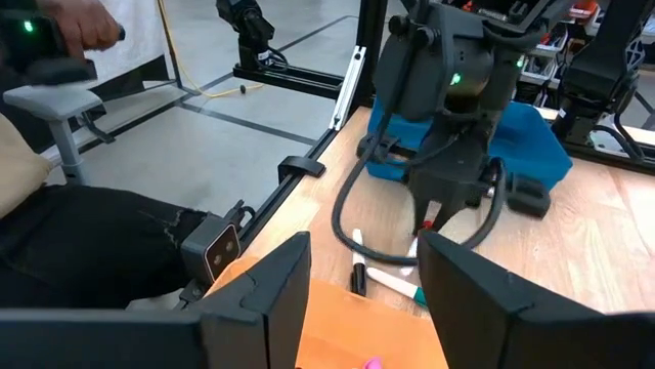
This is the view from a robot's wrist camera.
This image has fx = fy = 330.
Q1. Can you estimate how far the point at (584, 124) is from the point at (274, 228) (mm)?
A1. 506 millimeters

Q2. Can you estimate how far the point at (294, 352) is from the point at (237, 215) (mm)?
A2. 269 millimeters

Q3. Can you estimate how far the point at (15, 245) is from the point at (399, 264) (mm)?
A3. 592 millimeters

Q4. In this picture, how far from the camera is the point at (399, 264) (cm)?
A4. 34.4 centimeters

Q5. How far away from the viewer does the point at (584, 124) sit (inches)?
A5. 20.3 inches

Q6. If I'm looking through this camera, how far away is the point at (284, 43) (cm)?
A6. 331.8 centimeters

